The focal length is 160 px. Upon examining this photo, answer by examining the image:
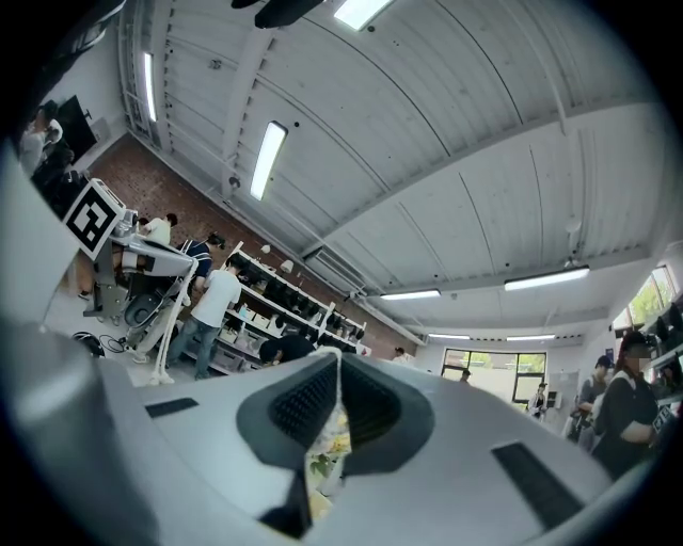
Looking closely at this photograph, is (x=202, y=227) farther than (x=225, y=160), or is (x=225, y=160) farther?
(x=202, y=227)

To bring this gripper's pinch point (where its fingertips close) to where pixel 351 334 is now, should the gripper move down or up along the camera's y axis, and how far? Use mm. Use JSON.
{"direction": "down", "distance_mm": 1248}

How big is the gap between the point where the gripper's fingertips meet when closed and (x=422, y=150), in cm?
174.7

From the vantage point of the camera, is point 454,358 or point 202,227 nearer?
point 202,227

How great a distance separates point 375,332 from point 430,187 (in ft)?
13.070

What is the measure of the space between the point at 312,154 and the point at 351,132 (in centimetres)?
55.7

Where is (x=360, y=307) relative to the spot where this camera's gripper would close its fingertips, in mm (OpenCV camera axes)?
(437, 852, 4198)

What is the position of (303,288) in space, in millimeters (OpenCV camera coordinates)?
(-899, 308, 3466)

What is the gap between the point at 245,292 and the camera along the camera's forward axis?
8.190ft

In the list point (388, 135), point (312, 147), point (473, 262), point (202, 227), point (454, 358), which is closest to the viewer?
point (388, 135)

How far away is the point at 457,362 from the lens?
3.585 meters

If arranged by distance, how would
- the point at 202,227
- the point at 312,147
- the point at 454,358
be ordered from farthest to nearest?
1. the point at 454,358
2. the point at 202,227
3. the point at 312,147

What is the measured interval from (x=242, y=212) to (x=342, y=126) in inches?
101.86

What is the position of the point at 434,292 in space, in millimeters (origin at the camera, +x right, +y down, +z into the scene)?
(1459, 293, 2382)

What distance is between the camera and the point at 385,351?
180.44 inches

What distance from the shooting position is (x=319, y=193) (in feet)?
6.843

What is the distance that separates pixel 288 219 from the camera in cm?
284.9

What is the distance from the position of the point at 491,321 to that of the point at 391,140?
13.816ft

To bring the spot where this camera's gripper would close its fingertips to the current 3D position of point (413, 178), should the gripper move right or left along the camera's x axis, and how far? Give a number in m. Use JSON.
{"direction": "right", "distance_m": 0.692}

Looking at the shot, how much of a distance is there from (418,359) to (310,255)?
428.0 centimetres

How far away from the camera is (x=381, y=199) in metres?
1.667

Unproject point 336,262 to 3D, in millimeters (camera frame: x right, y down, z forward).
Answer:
(-151, -230, 3129)

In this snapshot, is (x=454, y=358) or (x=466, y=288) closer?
(x=466, y=288)

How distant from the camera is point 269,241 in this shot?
311.7 centimetres

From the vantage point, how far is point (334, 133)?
130.8 centimetres

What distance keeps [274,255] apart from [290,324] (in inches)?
58.82

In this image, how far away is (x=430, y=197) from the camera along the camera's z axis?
60.49 inches
